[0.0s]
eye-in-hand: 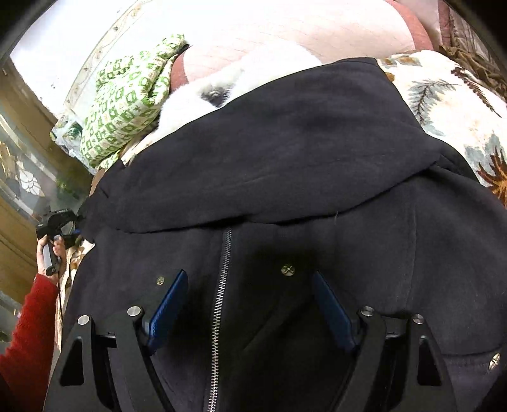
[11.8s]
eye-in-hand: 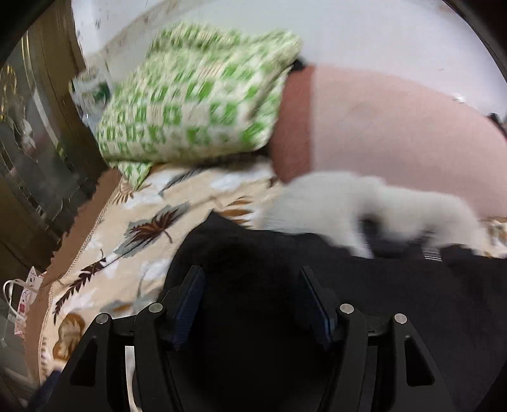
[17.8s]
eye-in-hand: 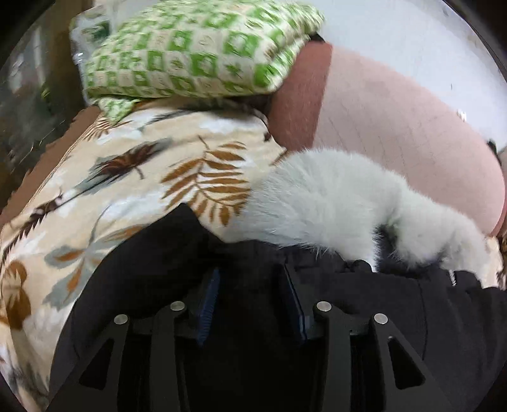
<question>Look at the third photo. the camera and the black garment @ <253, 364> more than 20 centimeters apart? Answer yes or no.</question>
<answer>No.</answer>
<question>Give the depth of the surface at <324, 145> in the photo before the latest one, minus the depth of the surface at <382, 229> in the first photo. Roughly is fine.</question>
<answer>21 centimeters.</answer>
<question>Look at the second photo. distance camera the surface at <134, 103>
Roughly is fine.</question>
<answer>About 30 centimeters.</answer>
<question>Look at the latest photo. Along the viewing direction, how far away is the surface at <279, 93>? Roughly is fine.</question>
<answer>About 29 centimeters.</answer>
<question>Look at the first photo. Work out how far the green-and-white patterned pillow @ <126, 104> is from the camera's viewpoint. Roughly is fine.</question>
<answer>About 38 centimeters.</answer>
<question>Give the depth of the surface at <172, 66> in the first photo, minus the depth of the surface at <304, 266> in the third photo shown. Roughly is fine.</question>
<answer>32 centimeters.</answer>
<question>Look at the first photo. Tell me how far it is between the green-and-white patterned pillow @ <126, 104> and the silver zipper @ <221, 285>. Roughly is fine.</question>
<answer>About 53 centimeters.</answer>
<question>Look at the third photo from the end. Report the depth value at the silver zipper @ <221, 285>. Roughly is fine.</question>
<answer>About 14 centimeters.</answer>
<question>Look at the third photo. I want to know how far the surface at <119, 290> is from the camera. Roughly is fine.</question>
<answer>About 9 centimeters.</answer>
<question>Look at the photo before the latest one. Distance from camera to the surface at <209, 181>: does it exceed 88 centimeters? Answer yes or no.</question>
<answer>No.</answer>
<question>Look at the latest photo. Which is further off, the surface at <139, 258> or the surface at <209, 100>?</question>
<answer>The surface at <209, 100>.</answer>
